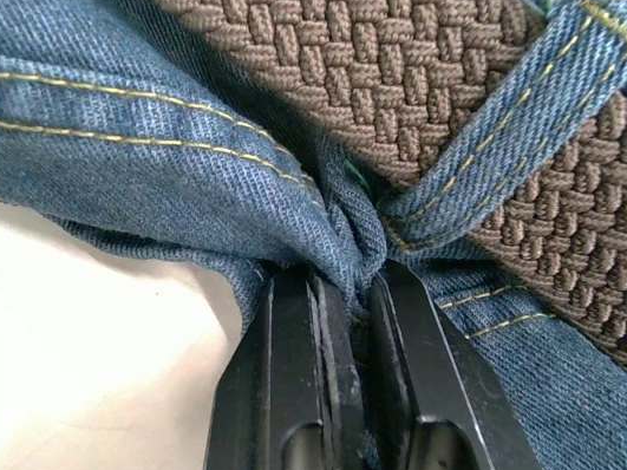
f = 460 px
distance camera to the spot at pixel (x=602, y=267) - 78 millimeters.
the spot at pixel (x=457, y=4) depth value - 68 millimeters.
measured distance the spot at pixel (x=549, y=395) to the spot at pixel (x=457, y=4) - 70 millimeters.
depth reading for the spot at pixel (x=402, y=25) - 69 millimeters.
farthest of the spot at pixel (x=549, y=395) and the spot at pixel (x=356, y=419) - The spot at pixel (x=549, y=395).
the spot at pixel (x=620, y=193) depth from viewpoint - 73 millimeters.
